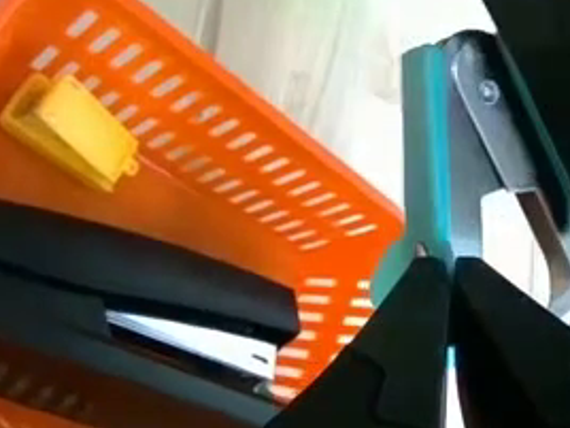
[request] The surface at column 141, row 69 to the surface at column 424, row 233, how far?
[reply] 0.121 meters
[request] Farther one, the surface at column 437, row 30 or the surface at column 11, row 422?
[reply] the surface at column 437, row 30
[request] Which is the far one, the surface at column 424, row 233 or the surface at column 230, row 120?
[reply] the surface at column 230, row 120
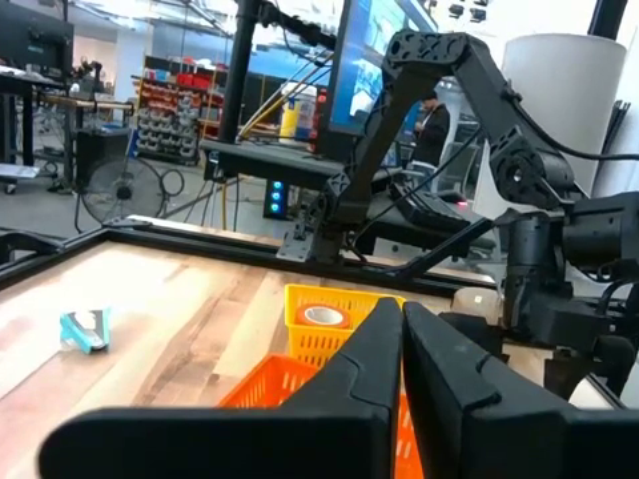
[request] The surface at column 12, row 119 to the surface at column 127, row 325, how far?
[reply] 4.247 meters
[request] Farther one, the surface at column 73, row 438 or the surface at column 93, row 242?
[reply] the surface at column 93, row 242
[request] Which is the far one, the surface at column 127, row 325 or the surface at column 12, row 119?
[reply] the surface at column 12, row 119
